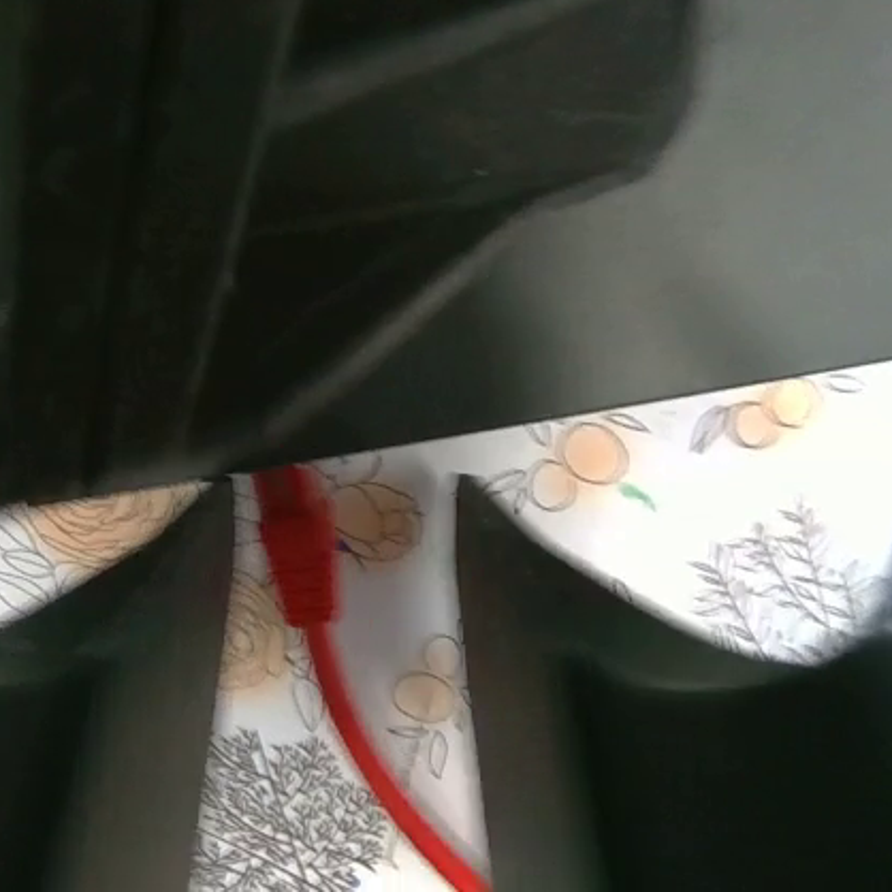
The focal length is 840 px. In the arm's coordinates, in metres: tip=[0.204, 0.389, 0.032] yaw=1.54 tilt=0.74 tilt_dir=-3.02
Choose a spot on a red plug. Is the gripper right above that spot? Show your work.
Red plug: at (293, 551)
Where the gripper would land: (356, 476)
Error right in the image ≈ -0.010 m
Error up in the image ≈ -0.011 m
Image right, in the arm's axes = (cos(yaw), sin(yaw)) = (cos(1.54), sin(1.54)) = (0.031, 1.000)
Image up, in the arm's axes = (-sin(yaw), cos(yaw)) = (-1.000, 0.031)
Move = error right * image right + error up * image up = -0.010 * (0.031, 1.000) + (-0.011) * (-1.000, 0.031) = (0.011, -0.010) m
New position = tip + move = (0.204, 0.389) + (0.011, -0.010) = (0.215, 0.379) m
Distance to move = sqrt(0.011^2 + (-0.010)^2) = 0.015 m
Lined up (within 0.02 m)? 0.015 < 0.02, so yes
